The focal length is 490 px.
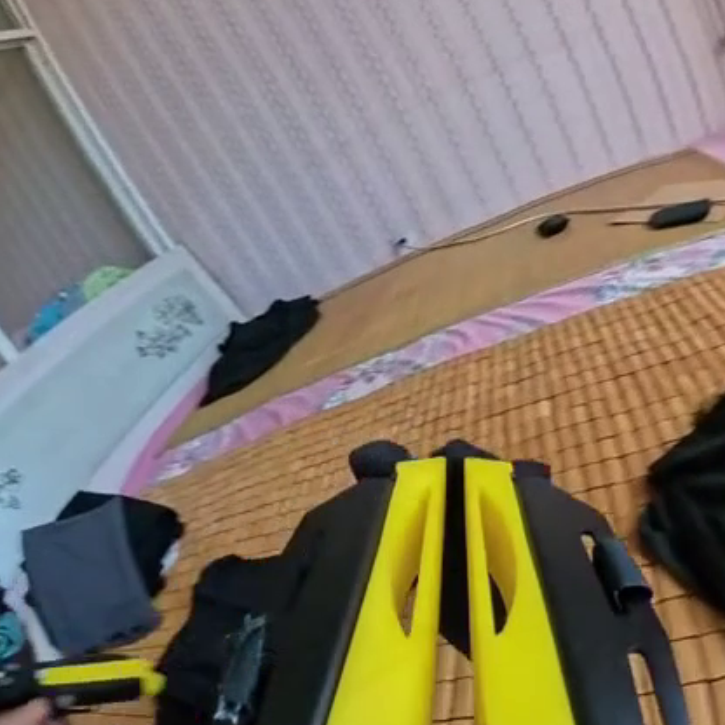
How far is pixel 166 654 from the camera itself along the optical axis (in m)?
0.59

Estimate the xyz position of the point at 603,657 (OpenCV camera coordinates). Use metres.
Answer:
(0.035, 0.043, 0.057)

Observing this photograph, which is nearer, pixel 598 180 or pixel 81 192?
pixel 598 180

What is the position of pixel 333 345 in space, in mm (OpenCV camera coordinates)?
(-80, -47, 1362)

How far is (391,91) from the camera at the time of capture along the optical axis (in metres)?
1.62

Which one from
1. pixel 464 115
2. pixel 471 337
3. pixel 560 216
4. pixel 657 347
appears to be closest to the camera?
pixel 657 347

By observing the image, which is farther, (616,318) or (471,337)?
(471,337)

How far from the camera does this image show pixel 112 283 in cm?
184.2

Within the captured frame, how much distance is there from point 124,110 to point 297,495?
1.90 metres

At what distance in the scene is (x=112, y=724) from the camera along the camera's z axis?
21.03 inches

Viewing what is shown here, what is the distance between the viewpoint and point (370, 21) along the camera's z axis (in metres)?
1.52

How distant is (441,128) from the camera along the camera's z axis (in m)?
1.63

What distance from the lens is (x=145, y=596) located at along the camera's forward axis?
0.71 m

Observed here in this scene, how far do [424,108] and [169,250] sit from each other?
1.17 m

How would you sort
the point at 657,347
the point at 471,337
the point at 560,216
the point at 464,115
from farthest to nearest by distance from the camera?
1. the point at 464,115
2. the point at 560,216
3. the point at 471,337
4. the point at 657,347

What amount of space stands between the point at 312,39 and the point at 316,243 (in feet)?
2.52

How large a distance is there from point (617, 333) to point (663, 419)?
0.23 meters

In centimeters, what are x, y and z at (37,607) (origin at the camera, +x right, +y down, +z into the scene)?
(-59.7, 39.0, 70.2)

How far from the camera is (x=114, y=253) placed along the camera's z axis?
208.5 centimetres

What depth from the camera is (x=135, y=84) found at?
1.79 metres

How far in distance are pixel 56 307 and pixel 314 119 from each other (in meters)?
1.18

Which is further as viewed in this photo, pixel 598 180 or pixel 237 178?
pixel 237 178

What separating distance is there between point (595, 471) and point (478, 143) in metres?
1.46
